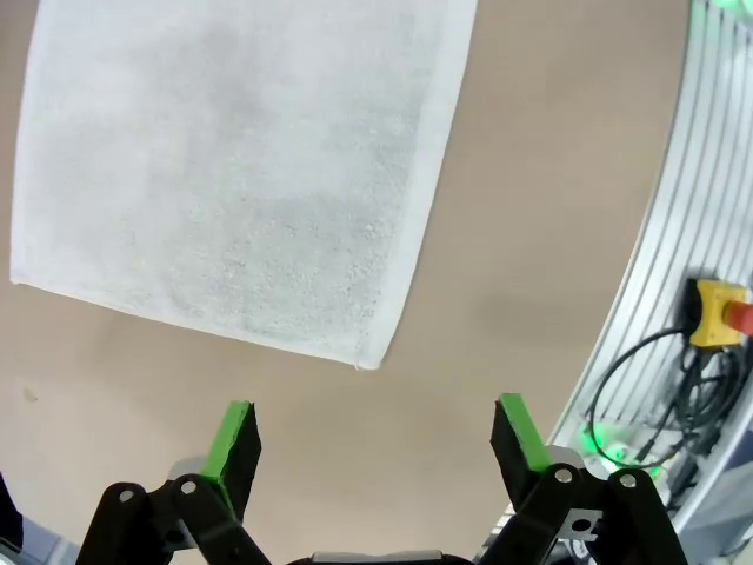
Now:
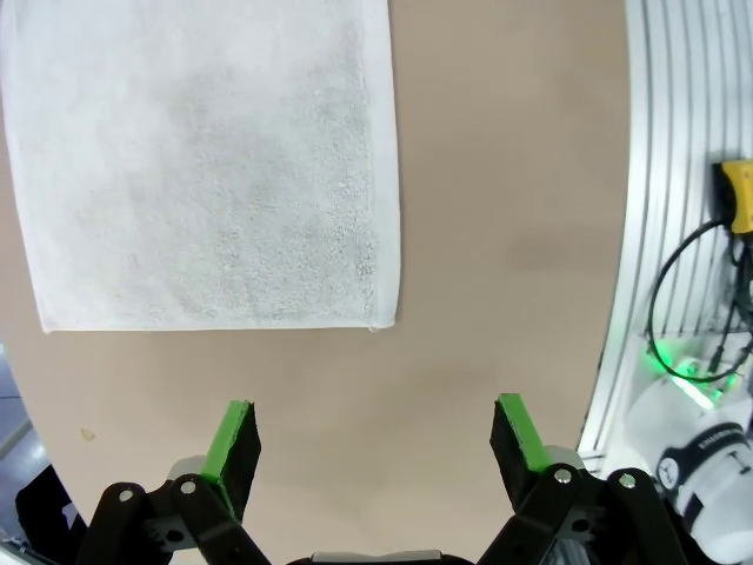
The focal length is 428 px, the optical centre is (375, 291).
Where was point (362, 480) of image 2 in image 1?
[304, 502]
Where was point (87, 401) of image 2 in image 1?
[39, 364]
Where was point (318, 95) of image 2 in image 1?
[372, 134]
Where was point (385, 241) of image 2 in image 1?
[393, 291]
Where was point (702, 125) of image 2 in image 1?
[690, 241]
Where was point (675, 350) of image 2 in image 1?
[609, 434]
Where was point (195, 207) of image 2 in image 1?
[214, 205]
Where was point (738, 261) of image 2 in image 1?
[686, 368]
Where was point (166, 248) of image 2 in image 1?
[170, 237]
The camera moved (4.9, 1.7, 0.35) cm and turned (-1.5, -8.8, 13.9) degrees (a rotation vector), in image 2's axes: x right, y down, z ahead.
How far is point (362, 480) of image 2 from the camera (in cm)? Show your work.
Same point in image 1: (304, 502)
Lens distortion: too large to triangulate
Depth by eye ≈ 36.4 cm
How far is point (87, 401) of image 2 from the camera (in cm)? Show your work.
Same point in image 1: (39, 364)
Lens distortion: too large to triangulate
Depth by eye ≈ 35.5 cm
